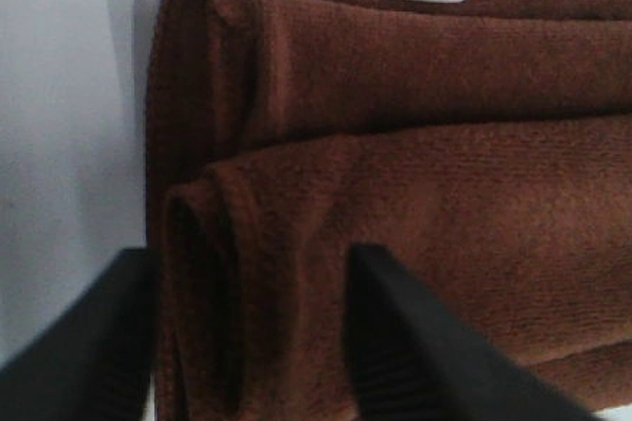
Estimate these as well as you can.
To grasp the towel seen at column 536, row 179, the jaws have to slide right.
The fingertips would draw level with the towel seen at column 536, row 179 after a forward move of 41 mm.
